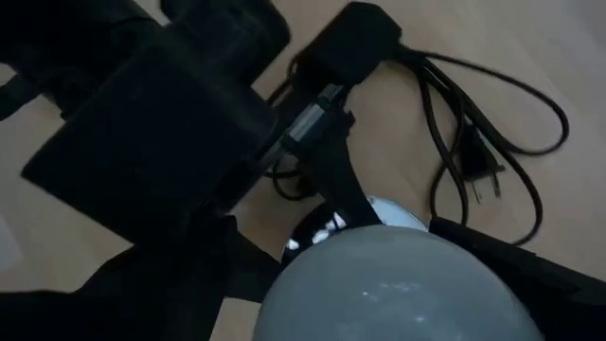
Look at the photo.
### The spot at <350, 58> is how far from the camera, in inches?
5.2

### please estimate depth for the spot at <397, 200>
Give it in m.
0.214

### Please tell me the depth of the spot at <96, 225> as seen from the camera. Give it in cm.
22.6

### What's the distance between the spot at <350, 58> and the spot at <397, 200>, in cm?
11.7

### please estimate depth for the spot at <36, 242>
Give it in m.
0.228

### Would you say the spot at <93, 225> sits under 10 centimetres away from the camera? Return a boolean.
false

